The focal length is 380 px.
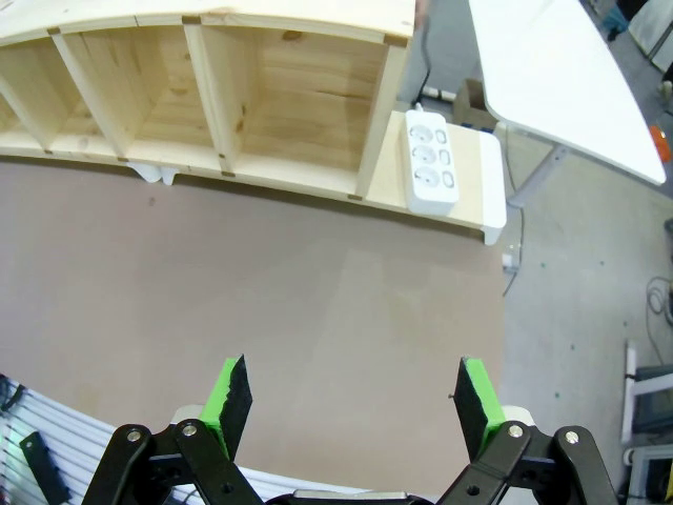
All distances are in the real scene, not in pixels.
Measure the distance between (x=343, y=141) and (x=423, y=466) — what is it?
0.490 meters

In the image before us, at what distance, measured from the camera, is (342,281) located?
55.6 cm

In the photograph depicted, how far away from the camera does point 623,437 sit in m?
1.307

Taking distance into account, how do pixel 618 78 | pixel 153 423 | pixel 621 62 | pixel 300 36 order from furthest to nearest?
pixel 621 62 → pixel 618 78 → pixel 300 36 → pixel 153 423

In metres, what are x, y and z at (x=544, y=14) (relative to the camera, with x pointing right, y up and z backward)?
(0.736, 0.880, -1.009)

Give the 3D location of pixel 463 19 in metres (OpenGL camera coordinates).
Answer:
(0.964, 1.854, -2.403)

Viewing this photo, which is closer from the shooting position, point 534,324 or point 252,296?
point 252,296

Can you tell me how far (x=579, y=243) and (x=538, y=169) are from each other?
981 millimetres

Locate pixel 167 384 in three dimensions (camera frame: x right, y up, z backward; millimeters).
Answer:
(-235, -171, -475)

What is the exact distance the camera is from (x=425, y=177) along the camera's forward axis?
1.742 feet

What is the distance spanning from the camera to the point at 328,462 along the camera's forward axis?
1.501ft

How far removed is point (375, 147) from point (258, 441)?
401mm

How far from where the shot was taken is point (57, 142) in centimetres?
53.1

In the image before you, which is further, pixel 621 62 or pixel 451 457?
pixel 621 62

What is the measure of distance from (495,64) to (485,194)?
49.2cm

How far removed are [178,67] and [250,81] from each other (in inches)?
7.09

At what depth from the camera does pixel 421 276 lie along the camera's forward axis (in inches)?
22.43

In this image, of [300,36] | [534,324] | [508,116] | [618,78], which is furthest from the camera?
[534,324]

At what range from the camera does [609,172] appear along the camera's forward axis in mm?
1954

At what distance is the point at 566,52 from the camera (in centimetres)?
92.0

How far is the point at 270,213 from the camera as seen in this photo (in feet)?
1.933

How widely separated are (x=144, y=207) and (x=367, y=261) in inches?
14.79

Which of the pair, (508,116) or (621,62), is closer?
(508,116)
